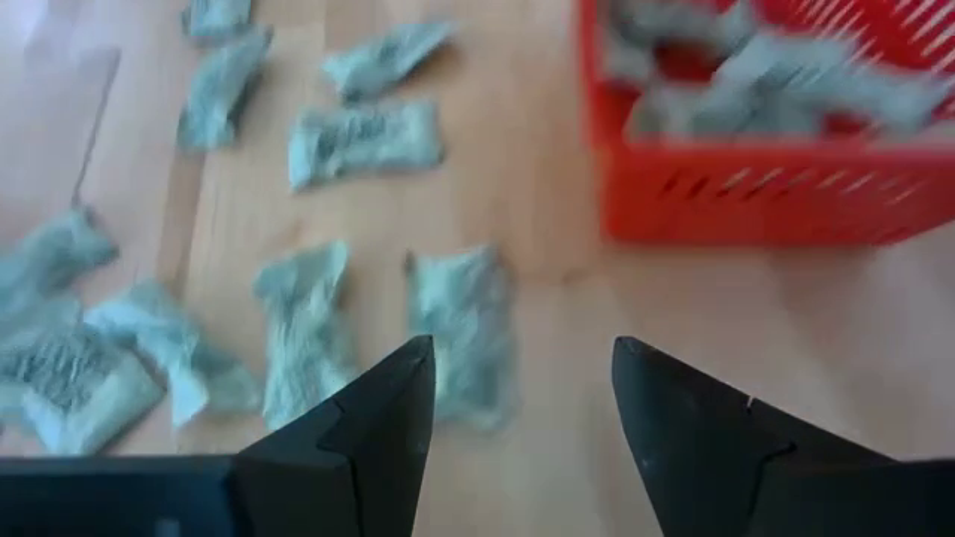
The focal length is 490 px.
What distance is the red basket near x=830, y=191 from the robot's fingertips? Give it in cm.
The gap between the jaw tips and the red basket near x=830, y=191 is about 7.9 cm.
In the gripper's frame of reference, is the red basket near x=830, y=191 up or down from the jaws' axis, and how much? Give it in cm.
The gripper's vertical error to the red basket near x=830, y=191, expressed in its own frame, is 3.5 cm up.
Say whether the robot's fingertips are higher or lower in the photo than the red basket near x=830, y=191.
The robot's fingertips are lower in the photo.
